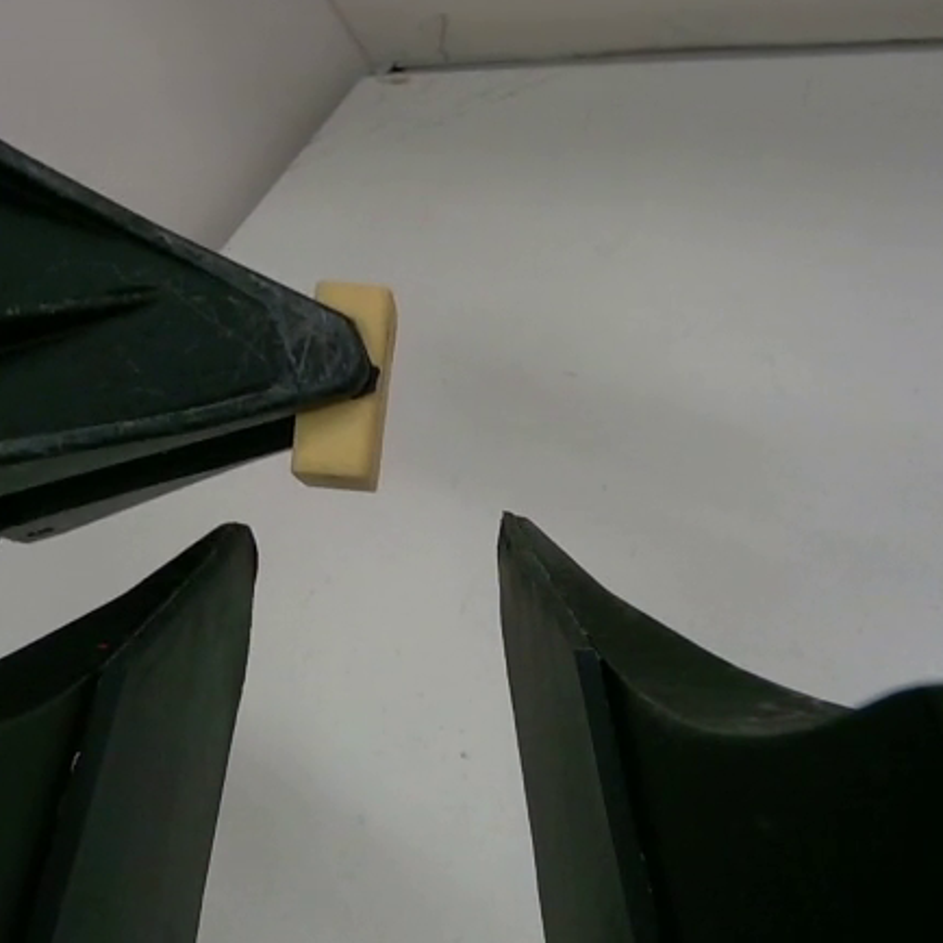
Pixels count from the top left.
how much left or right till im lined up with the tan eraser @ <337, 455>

0.6 centimeters to the left.

